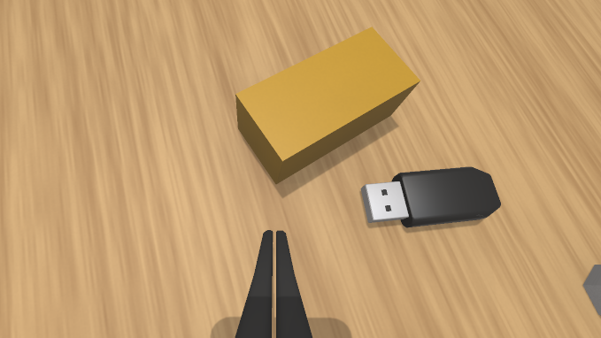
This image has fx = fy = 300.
Is my end effector aligned on the spot at pixel column 347, row 228 inside 0.014 m? Answer yes or no.
Answer:
No.
teleop check: sideways distance from claw to the USB stick in metres? Round it.
Answer:
right by 0.05
Looking at the image, how far left or right of the fingertips is the spot at pixel column 196, row 37 in metres? Round it.
Answer:
left by 0.03
what sideways move puts the gripper in line with the spot at pixel column 461, row 204 in metres? Round it.
Answer:
right by 0.06
If we only count the gripper's forward direction, how far is the spot at pixel column 347, row 228 from the fingertips in metres? Round it. Number only.
Answer:
0.01
From where the fingers are now, what move reaches the block? Give all three directions. Measure in metres. Round it.
Answer:
right by 0.01, then up by 0.03, then forward by 0.02
